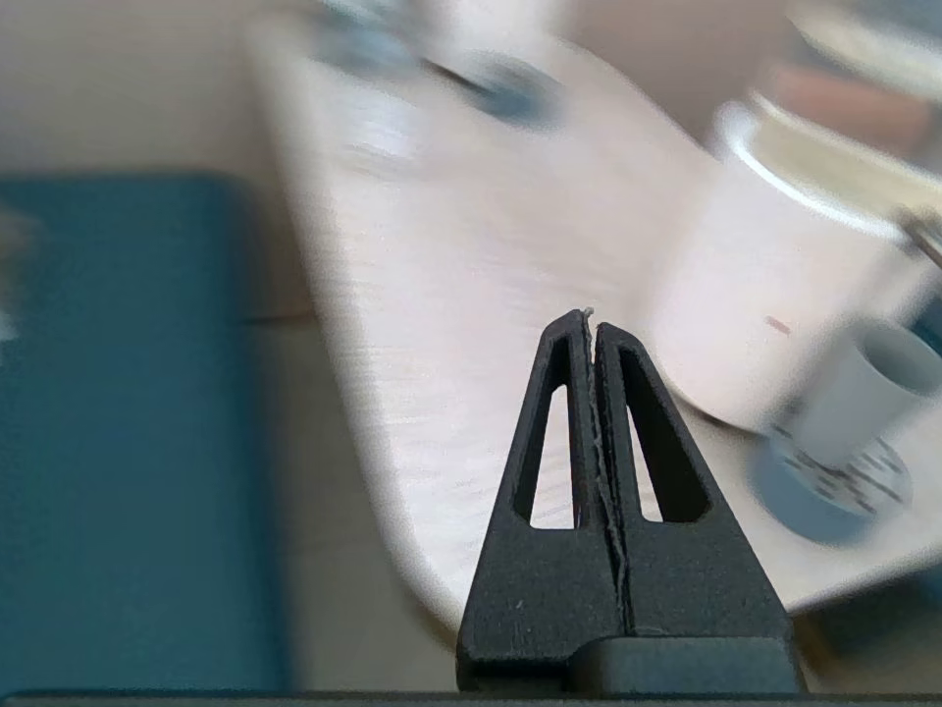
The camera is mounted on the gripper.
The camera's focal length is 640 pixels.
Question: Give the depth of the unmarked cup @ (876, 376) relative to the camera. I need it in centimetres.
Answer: Depth: 47 centimetres.

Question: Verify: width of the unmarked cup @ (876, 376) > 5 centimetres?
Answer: yes

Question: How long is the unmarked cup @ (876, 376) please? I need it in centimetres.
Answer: Around 13 centimetres long.

